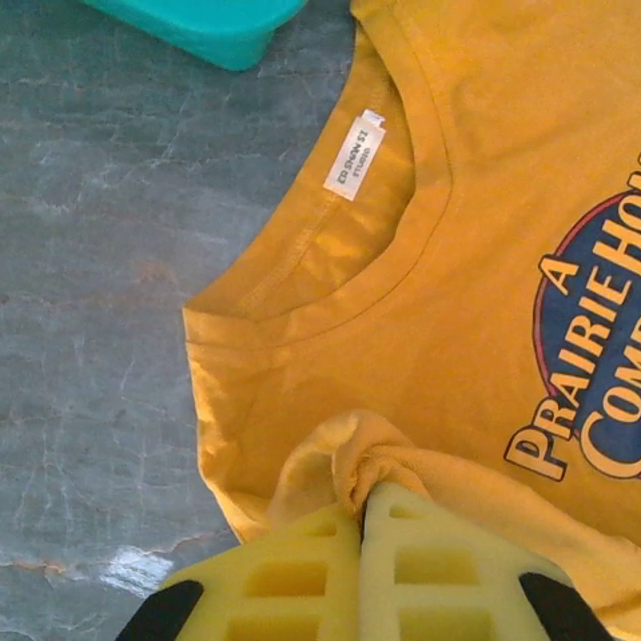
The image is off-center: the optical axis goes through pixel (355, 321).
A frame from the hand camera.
Find the collar in the camera frame (x right, y down, z forward) and report its coordinates in centimetres. [2.4, -3.4, 26.4]
Relative to the camera, where is the neck label? Axes are x right, y down, z forward; units are centimetres. [0.0, -8.4, 26.8]
